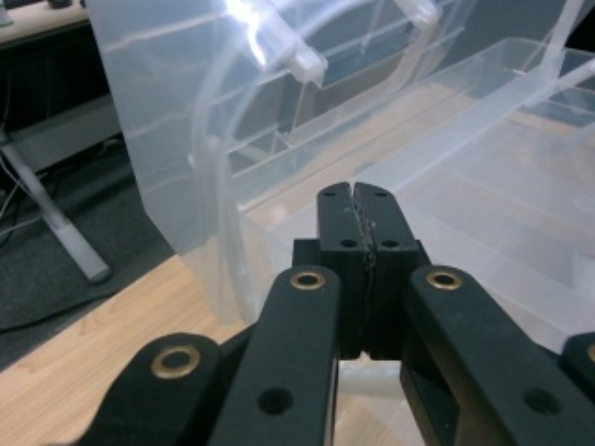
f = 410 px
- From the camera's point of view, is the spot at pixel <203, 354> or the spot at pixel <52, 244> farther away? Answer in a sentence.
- The farther one is the spot at pixel <52, 244>.
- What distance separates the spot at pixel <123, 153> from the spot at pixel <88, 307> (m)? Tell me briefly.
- Around 0.92 m, point to point.
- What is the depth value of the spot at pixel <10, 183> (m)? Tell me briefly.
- 1.75 m or so.
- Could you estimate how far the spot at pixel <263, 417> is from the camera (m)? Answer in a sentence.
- That's 0.05 m.
